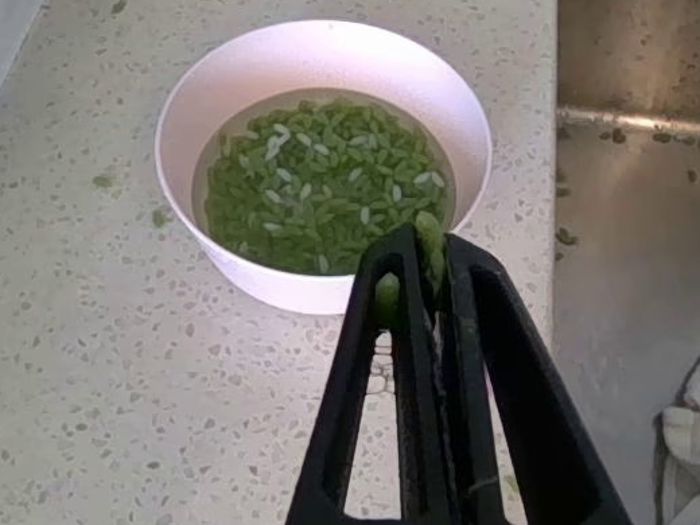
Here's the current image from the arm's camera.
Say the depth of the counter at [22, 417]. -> It's 31.7 cm away.
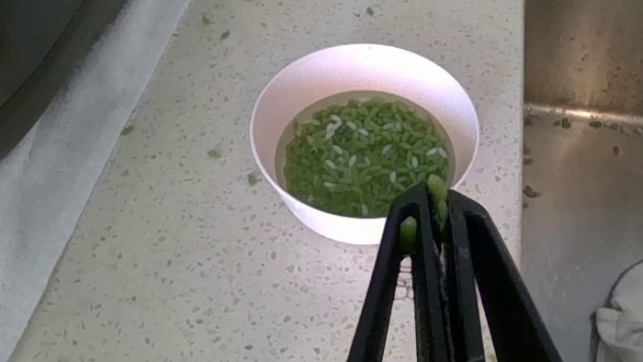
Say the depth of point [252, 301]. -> It's 32.4 cm away.
